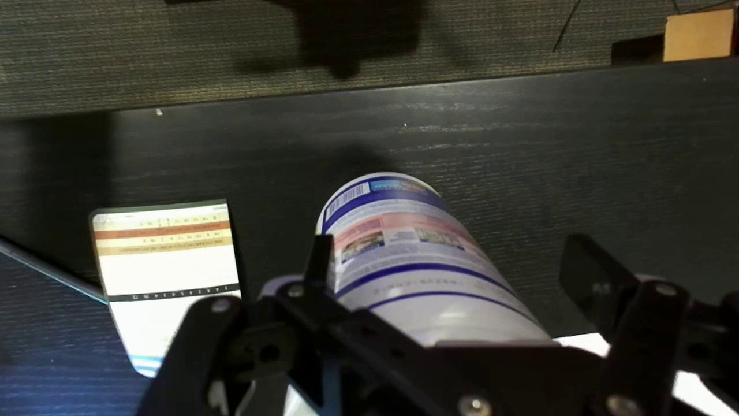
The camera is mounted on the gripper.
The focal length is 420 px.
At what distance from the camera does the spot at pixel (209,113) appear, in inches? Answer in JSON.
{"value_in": 11.7}
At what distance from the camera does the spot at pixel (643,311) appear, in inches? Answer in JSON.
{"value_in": 4.0}
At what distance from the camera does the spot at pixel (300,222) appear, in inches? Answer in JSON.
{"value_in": 12.7}
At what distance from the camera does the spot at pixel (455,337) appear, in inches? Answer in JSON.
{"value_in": 4.4}
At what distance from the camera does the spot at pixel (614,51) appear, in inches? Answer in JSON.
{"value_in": 41.3}
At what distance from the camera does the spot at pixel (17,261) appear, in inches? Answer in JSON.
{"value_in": 12.7}
